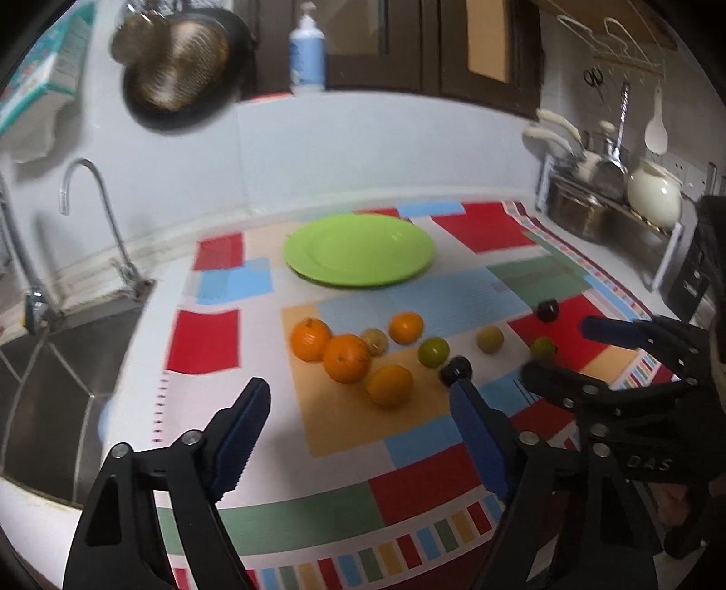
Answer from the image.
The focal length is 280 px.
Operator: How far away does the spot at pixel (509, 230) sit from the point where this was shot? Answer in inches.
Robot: about 19.6 in
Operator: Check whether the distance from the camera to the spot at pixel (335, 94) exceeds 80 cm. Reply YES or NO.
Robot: NO
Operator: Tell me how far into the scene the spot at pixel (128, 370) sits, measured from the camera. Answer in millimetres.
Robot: about 235 mm
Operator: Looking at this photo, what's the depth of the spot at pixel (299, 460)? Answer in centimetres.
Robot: about 18.1 cm
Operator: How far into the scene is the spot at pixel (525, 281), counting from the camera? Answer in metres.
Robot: about 0.359 m
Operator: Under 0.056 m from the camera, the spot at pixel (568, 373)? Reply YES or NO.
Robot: NO
